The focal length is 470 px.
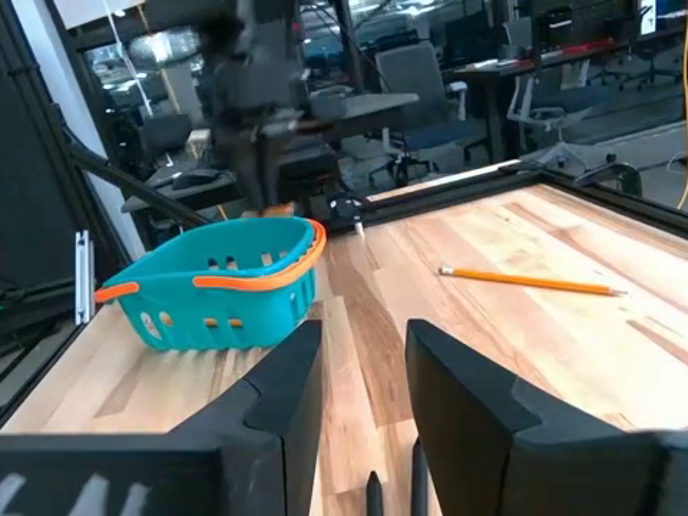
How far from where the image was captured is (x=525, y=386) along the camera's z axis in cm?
7.4

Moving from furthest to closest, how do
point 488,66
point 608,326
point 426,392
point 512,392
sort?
point 488,66, point 608,326, point 426,392, point 512,392

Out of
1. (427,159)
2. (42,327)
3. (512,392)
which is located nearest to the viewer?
(512,392)

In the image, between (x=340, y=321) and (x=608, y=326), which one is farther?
(x=340, y=321)

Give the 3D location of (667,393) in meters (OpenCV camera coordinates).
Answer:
(0.223, 0.094, 0.328)

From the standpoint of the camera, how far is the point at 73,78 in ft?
9.96

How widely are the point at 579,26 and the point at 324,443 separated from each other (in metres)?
2.88

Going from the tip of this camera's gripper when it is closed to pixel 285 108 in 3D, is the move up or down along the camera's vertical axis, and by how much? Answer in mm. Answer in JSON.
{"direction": "up", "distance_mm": 153}

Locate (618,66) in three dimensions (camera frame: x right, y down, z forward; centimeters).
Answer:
(200.1, -139.8, 346.2)

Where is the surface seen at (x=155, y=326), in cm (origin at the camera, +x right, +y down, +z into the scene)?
(-21.2, 7.7, 51.1)

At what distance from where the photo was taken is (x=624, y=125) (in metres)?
3.57

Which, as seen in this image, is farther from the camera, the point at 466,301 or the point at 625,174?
the point at 625,174

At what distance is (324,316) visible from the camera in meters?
0.52

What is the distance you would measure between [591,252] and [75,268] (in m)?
0.76

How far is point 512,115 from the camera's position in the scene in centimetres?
330.7

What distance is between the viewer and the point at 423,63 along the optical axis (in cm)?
319.2

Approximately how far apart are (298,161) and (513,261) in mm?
330

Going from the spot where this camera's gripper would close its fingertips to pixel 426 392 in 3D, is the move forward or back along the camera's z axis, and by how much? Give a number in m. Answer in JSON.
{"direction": "back", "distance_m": 0.018}

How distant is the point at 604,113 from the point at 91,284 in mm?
3844

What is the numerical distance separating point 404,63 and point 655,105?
195.7 centimetres

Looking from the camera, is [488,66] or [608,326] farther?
[488,66]

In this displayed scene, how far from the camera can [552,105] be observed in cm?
341.2

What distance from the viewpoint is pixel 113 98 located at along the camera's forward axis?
3216mm

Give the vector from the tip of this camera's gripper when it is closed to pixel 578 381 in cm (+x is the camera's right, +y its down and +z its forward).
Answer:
(16.8, 7.3, 24.2)

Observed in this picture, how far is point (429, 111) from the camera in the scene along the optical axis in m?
3.26

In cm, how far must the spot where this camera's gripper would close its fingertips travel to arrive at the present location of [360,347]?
34.7

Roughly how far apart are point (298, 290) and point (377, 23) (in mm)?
3365
